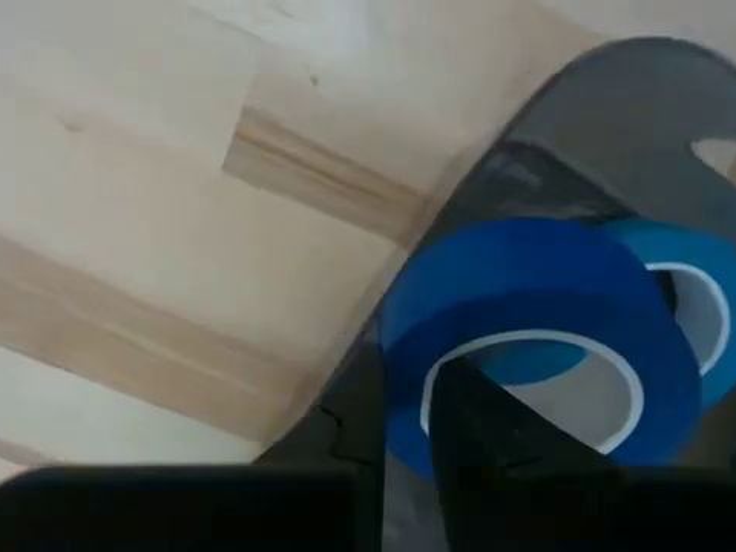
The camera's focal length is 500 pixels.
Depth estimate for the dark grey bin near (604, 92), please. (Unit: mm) The dark grey bin near (604, 92) sits about 165 mm away.
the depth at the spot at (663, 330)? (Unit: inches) The camera is 3.8 in from the spot at (663, 330).
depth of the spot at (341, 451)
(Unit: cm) Roughly 6.2 cm.
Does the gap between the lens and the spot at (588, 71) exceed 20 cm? no
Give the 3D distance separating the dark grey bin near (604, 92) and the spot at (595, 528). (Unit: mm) Roughly 160 mm.
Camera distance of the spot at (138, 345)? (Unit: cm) Looks like 18.5 cm.
